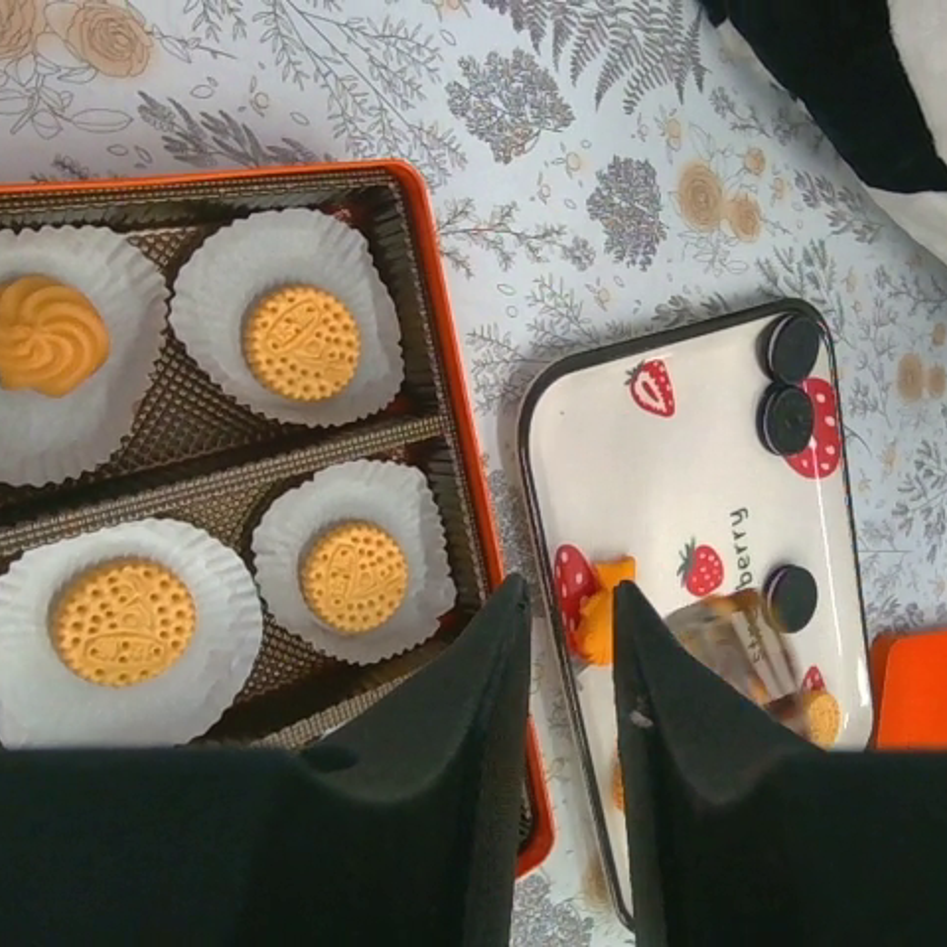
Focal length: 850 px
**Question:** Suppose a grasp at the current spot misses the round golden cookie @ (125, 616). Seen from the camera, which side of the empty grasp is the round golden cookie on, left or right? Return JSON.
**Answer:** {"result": "left"}

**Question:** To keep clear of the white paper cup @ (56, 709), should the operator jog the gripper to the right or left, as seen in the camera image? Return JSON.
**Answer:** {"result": "right"}

